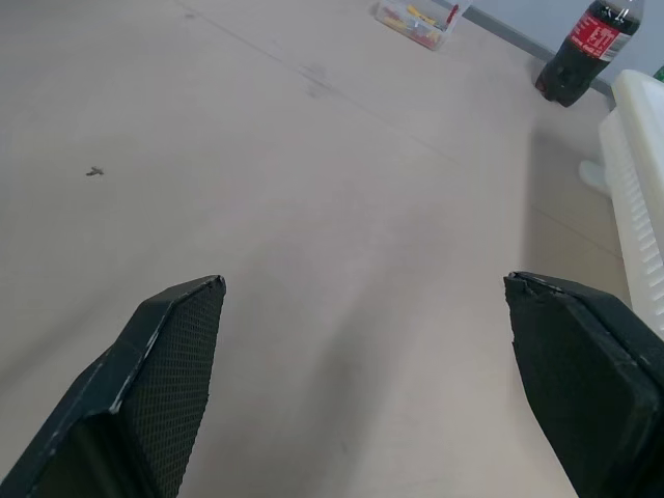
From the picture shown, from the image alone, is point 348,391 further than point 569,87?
No

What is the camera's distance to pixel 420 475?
0.172m

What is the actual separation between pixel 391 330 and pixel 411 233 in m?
0.080

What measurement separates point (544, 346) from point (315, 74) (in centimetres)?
33.7

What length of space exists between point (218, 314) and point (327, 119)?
259 millimetres

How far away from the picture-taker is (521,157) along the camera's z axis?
392 mm

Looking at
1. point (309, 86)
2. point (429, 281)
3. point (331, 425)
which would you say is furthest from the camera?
point (309, 86)

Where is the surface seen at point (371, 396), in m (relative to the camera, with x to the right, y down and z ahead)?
(0.021, 0.069, 0.188)

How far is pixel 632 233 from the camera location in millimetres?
234

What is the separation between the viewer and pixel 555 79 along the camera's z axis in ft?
1.627

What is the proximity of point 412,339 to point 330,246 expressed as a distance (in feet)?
0.229

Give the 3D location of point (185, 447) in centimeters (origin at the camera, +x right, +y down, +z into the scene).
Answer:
(-2.5, 3.6, 7.3)

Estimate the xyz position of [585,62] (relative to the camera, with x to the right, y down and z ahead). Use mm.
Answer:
(302, -216, 472)

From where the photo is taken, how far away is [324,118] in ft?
1.065

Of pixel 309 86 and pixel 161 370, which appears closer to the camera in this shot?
pixel 161 370

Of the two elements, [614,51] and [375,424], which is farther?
[614,51]

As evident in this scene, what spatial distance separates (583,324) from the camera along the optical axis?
0.068 m

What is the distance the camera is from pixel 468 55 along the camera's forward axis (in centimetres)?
51.3

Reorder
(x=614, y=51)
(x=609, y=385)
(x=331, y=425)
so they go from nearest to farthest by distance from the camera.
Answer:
(x=609, y=385) → (x=331, y=425) → (x=614, y=51)

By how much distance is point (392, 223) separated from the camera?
0.272 meters

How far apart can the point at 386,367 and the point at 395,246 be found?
85 millimetres

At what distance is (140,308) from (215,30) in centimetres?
35.0

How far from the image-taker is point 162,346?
0.067 meters
